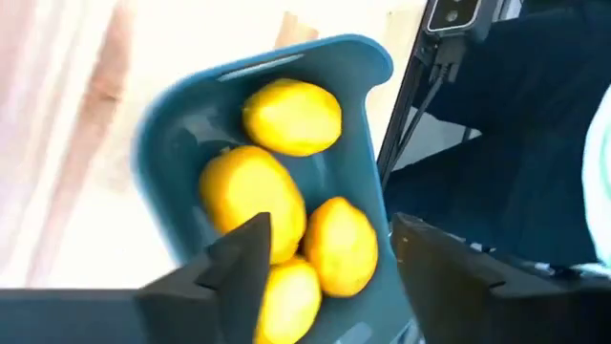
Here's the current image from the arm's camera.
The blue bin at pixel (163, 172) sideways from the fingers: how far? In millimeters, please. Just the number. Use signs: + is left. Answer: 98
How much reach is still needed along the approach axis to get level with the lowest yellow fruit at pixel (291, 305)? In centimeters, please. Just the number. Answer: 6.4
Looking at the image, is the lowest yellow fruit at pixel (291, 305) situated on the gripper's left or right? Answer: left
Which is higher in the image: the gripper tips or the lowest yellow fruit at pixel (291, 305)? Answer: the gripper tips
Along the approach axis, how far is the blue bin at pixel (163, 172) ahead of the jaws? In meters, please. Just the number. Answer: 0.080
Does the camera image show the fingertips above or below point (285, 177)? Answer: below
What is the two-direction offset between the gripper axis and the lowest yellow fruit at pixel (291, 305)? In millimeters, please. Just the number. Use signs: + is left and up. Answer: 21, -94
